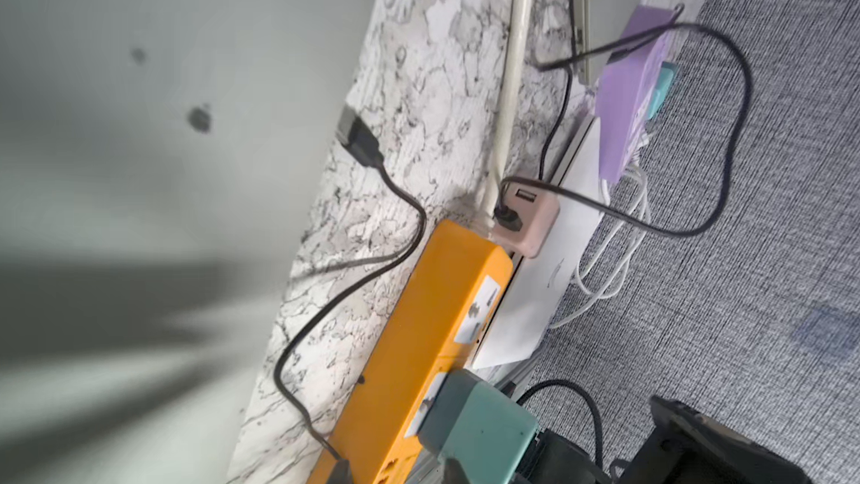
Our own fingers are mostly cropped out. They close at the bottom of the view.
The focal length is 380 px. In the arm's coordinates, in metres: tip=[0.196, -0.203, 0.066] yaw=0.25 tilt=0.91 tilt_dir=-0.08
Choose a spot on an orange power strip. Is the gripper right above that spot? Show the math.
Orange power strip: at (398, 365)
Going straight down, the gripper lands at: (260, 358)
Error right in the image ≈ 0.052 m
Error up in the image ≈ -0.047 m
Image right, in the arm's axes = (cos(yaw), sin(yaw)) = (cos(0.25), sin(0.25)) = (0.969, 0.247)
Image up, in the arm's axes = (-sin(yaw), cos(yaw)) = (-0.247, 0.969)
Move = error right × image right + error up × image up = 0.052 × (0.969, 0.247) + (-0.047) × (-0.247, 0.969) = (0.062, -0.033) m
Target = tip + move = (0.196, -0.203) + (0.062, -0.033) = (0.258, -0.236) m
Distance to move = √(0.062² + (-0.033)²) = 0.070 m
Lined up (within 0.02 m)? 0.070 ≥ 0.02, so no
